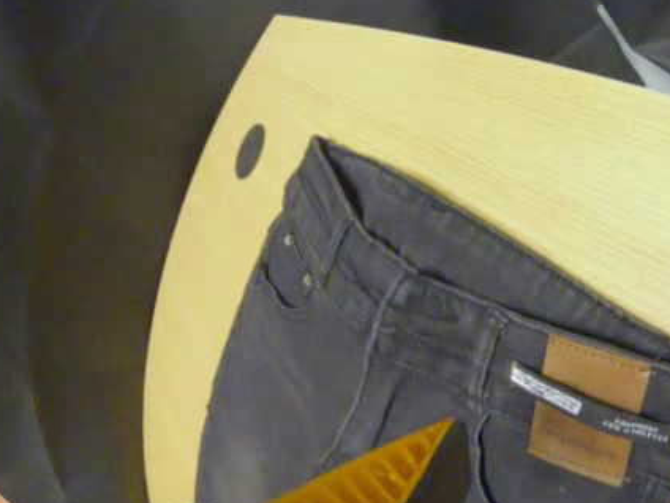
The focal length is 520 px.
The spot at pixel (636, 434) vs the spot at pixel (419, 331): is the first one nearer the camera? Reply YES or NO. YES.
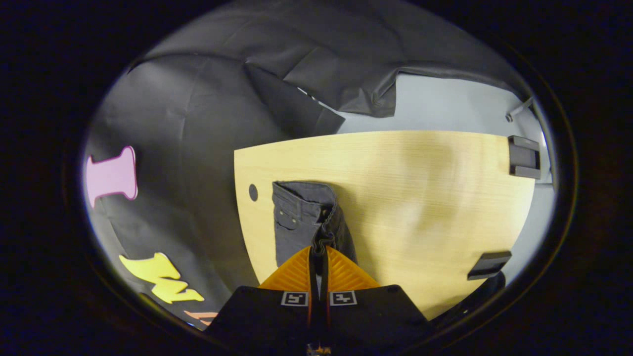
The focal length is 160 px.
The spot at pixel (193, 222) vs the spot at pixel (285, 121): is the first one nearer the camera? Reply YES or NO. YES.
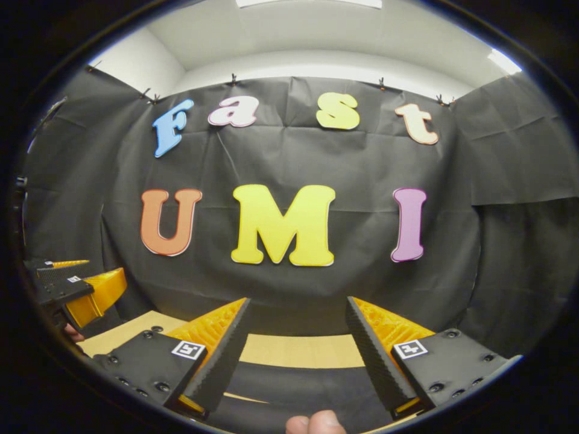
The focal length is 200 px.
The spot at pixel (151, 202) vs the spot at pixel (270, 93): is the first one nearer the camera? Reply YES or NO. YES.
